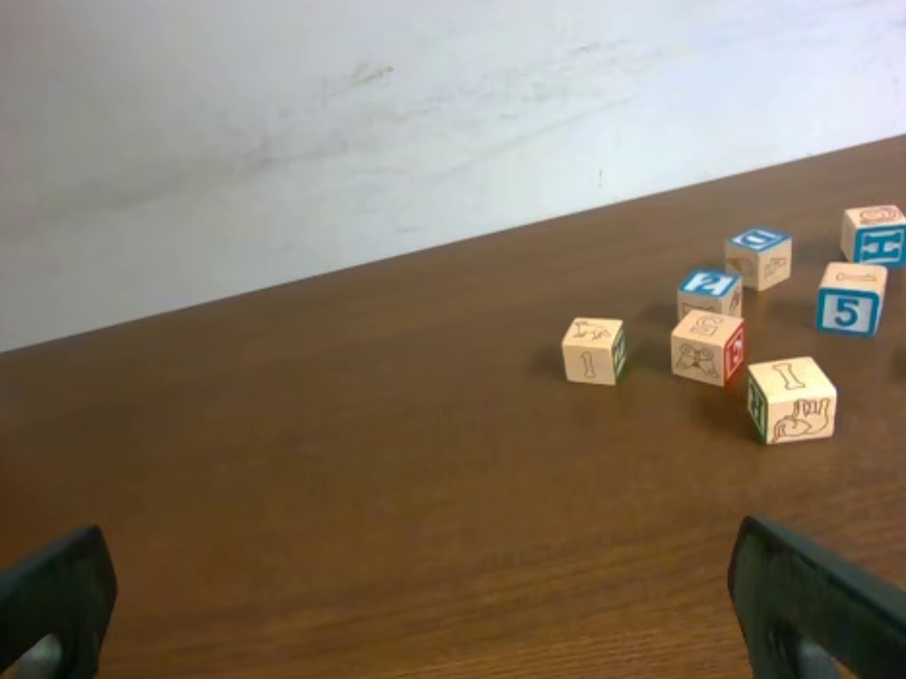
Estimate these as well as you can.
### Am I, at my fingertips, closer than 5 inches to the numbered cube near (794, 396)?
nope

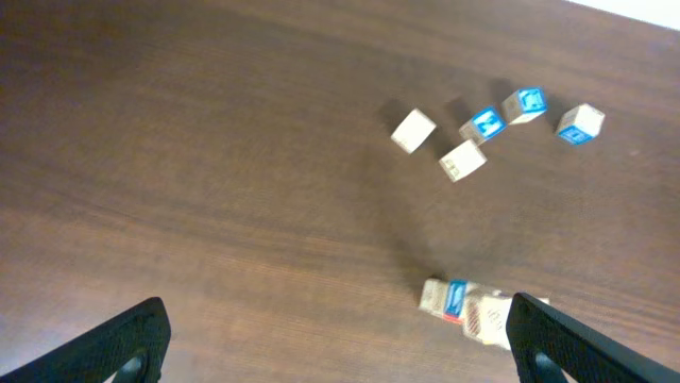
### Am I, at my fingertips, closer than 10 inches to the numbered cube near (581, 120)?
nope

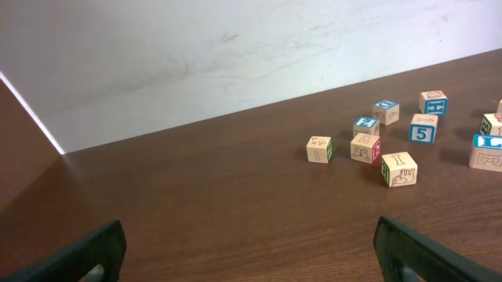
### Am I, at my fingertips, closer than 5 inches to the numbered cube near (400, 168)?
nope

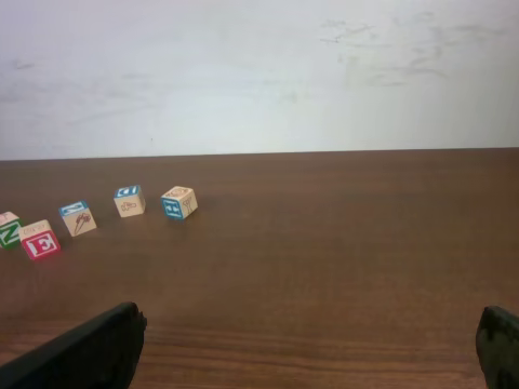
### Am I, at my fingertips, closer than 10 inches to the red-edged cube?
nope

